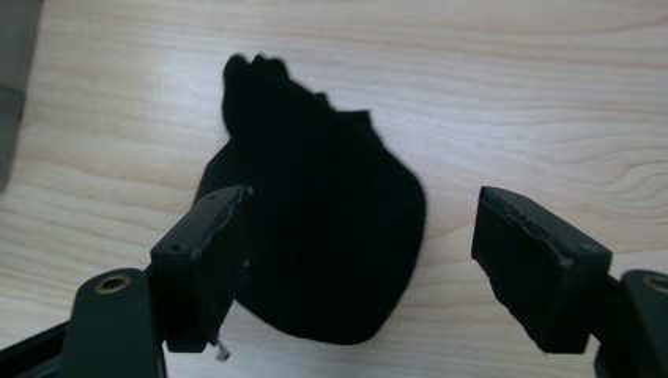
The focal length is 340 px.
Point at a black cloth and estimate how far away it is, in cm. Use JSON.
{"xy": [337, 205], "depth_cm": 15.0}
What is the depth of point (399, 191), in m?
0.148
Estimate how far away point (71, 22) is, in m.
0.165
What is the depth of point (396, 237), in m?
0.148
